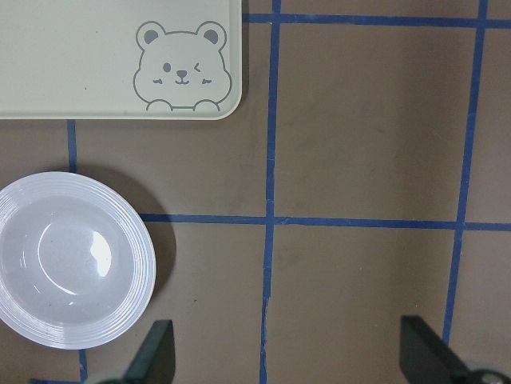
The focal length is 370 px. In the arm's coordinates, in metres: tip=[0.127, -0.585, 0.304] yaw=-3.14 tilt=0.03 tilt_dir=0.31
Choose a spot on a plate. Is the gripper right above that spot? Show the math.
Plate: pixel (78, 264)
Going straight down, the gripper lands at: (273, 213)
Gap right in the picture: about -0.251 m
Gap up in the picture: about -0.064 m
Picture right, in the arm's axes = (cos(yaw), sin(yaw)) = (cos(-3.14), sin(-3.14)) = (-1.000, -0.002)
Picture up, in the arm's axes = (-sin(yaw), cos(yaw)) = (0.002, -1.000)
Move = gap right * picture right + gap up * picture up = -0.251 * (-1.000, -0.002) + (-0.064) * (0.002, -1.000) = (0.251, 0.065) m
New position = tip + move = (0.127, -0.585) + (0.251, 0.065) = (0.378, -0.520) m
Length of the move = sqrt(0.251^2 + 0.065^2) = 0.259 m
Lined up (within 0.02 m)? 0.259 >= 0.02, so no
